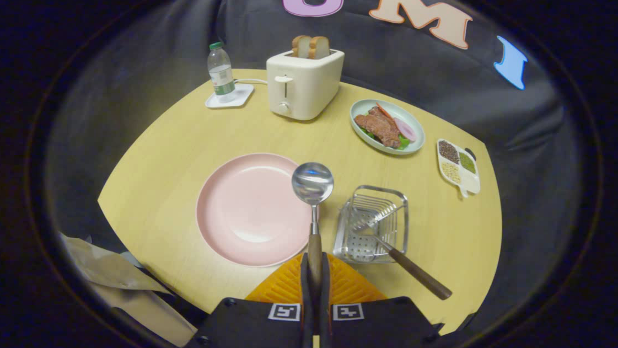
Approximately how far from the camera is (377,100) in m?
0.440

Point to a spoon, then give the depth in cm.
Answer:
(312, 183), 19.5 cm

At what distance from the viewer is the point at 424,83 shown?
452 millimetres

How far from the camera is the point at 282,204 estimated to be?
294 millimetres

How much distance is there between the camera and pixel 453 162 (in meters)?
0.357

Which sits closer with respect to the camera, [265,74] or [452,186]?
[452,186]

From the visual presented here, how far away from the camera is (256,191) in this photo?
0.304 m

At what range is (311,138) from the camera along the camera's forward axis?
388 mm

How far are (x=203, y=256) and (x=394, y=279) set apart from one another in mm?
329

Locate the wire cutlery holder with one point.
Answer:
[372, 224]

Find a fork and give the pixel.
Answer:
(402,257)

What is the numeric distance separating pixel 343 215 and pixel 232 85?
1.605 feet

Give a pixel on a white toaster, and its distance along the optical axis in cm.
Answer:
[304, 83], 31.2 cm

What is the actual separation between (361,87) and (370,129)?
14.07 inches

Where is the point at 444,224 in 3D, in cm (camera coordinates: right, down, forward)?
(28.0, 11.7, 28.3)

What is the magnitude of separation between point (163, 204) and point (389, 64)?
2.583 feet

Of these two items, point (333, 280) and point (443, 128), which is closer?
point (333, 280)

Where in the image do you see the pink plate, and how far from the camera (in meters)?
(248, 207), 0.289 meters

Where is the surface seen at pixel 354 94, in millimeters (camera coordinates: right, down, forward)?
(141, -294, 510)

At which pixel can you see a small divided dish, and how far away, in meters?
[458,167], 0.348 meters

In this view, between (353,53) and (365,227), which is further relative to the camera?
(353,53)

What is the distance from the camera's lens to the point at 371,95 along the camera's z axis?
20.40 inches

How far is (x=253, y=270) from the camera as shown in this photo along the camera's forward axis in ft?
0.775
